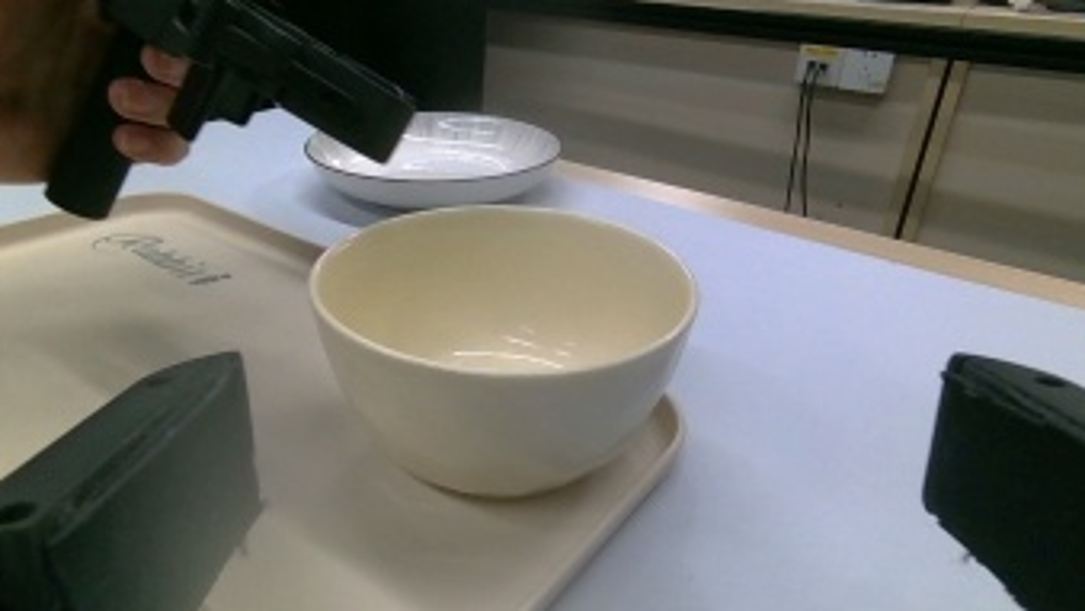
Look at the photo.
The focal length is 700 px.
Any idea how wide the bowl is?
approximately 0.102m
